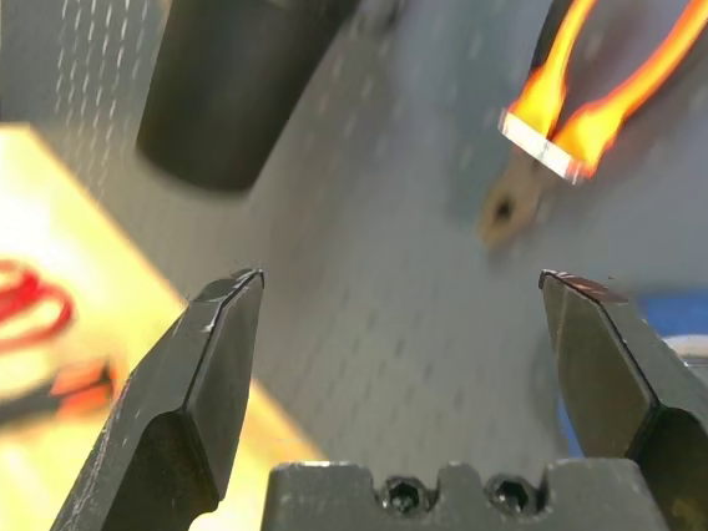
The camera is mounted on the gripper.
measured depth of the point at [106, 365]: 35 cm
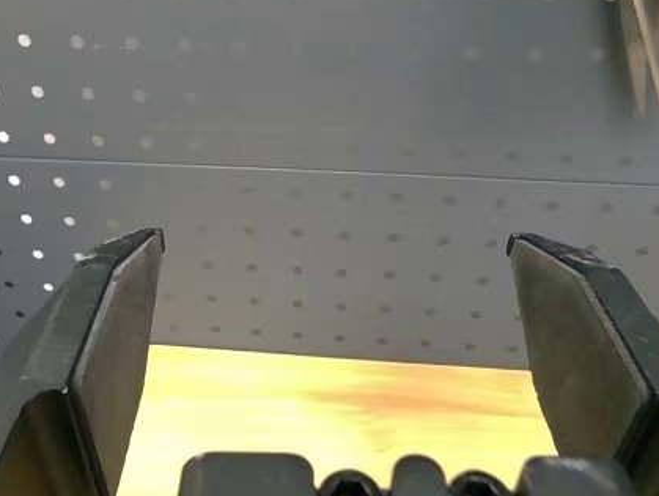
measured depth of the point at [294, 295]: 33 cm
